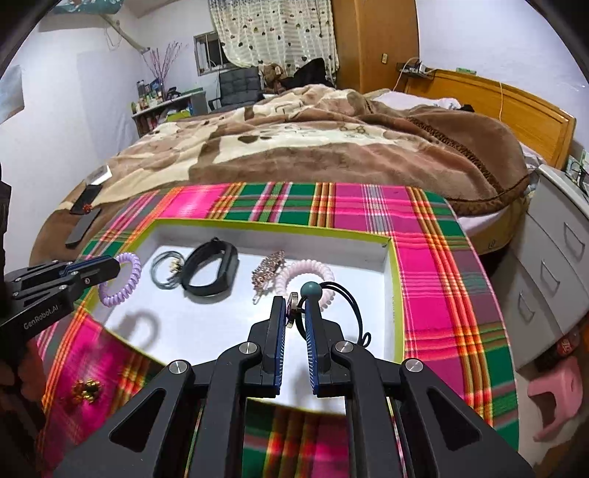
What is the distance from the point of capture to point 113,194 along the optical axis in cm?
54.9

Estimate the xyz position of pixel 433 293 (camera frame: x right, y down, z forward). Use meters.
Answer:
(0.133, 0.044, 0.182)

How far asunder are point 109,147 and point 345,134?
6.671ft

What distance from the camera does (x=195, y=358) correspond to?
0.154 m

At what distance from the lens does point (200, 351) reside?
0.523 feet

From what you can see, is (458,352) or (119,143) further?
(119,143)

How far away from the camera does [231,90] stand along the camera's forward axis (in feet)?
6.319

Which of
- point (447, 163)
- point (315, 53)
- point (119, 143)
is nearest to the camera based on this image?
point (447, 163)

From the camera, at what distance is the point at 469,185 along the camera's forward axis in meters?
0.448

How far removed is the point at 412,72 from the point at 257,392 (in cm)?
196.9

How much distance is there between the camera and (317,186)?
33.6 centimetres

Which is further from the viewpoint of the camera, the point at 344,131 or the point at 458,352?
the point at 344,131

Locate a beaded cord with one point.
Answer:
[313, 291]

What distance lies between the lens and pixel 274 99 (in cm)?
116.0

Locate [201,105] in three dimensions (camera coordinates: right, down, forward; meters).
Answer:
(-0.973, -1.502, 1.919)

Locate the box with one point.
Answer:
[395, 279]

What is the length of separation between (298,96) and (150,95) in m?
1.914

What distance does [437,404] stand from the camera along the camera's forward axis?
44 millimetres

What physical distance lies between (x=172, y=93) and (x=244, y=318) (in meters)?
2.673
